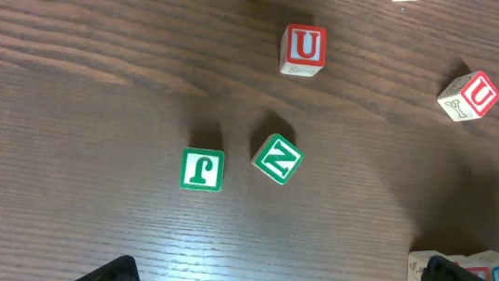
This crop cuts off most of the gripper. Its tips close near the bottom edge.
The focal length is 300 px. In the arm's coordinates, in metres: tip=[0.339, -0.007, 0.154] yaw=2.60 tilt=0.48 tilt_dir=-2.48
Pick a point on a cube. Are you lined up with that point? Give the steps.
Cube: at (203, 161)
Spot straight below the gripper: (241, 204)
Gap right in the image ≈ -0.030 m
Gap up in the image ≈ 0.036 m
Image right, in the arm's axes = (cos(yaw), sin(yaw)) = (cos(2.60), sin(2.60)) = (-0.857, 0.516)
Image up, in the arm's axes = (-sin(yaw), cos(yaw)) = (-0.516, -0.857)
Move = gap right × image right + gap up × image up = -0.030 × (-0.857, 0.516) + 0.036 × (-0.516, -0.857) = (0.007, -0.046) m
New position = tip + move = (0.339, -0.007) + (0.007, -0.046) = (0.346, -0.053) m
Length of the move = √(0.007² + (-0.046)²) = 0.047 m
Lined up (within 0.02 m)? 0.047 ≥ 0.02, so no
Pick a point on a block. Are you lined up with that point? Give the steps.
Block: at (470, 95)
Spot straight below the gripper: (241, 204)
Gap right in the image ≈ 0.192 m
Gap up in the image ≈ 0.094 m
Image right, in the arm's axes = (cos(yaw), sin(yaw)) = (cos(2.60), sin(2.60)) = (-0.857, 0.516)
Image up, in the arm's axes = (-sin(yaw), cos(yaw)) = (-0.516, -0.857)
Move = gap right × image right + gap up × image up = 0.192 × (-0.857, 0.516) + 0.094 × (-0.516, -0.857) = (-0.213, 0.019) m
New position = tip + move = (0.339, -0.007) + (-0.213, 0.019) = (0.126, 0.012) m
Length of the move = √((-0.213)² + 0.019²) = 0.214 m
Lined up (within 0.02 m)? 0.214 ≥ 0.02, so no
